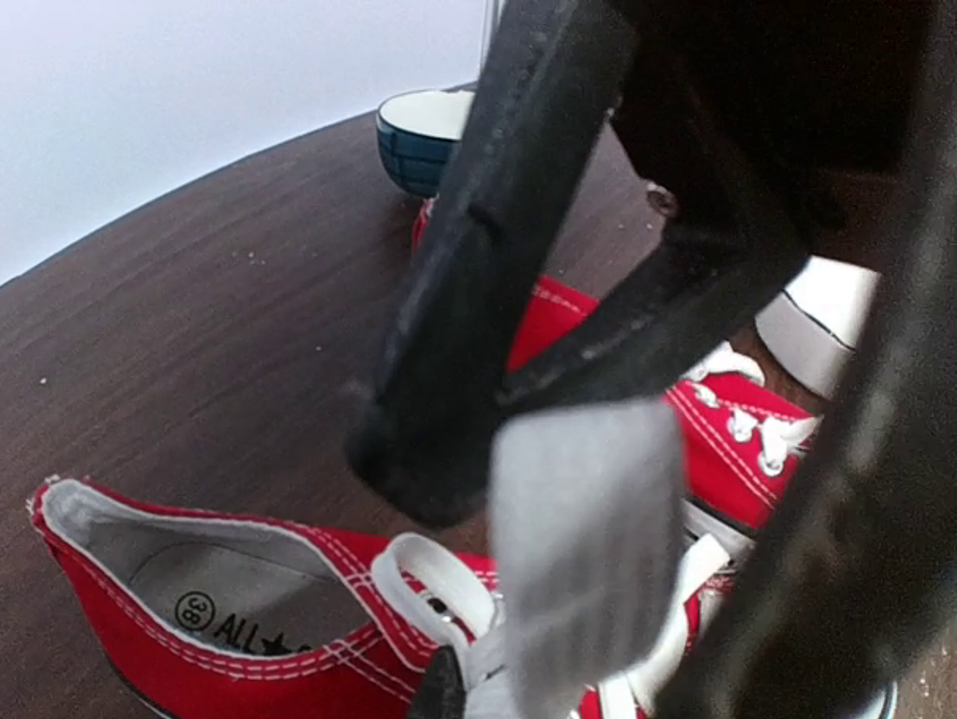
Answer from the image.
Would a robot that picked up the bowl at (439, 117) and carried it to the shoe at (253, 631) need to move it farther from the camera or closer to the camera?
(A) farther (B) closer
(B)
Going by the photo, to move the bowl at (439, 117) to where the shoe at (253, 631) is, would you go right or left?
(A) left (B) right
(A)
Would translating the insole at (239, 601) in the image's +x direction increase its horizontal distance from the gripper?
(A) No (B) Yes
(A)
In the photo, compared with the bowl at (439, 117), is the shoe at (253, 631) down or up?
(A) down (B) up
(A)
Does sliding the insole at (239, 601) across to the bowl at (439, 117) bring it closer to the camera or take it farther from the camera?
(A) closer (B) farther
(B)
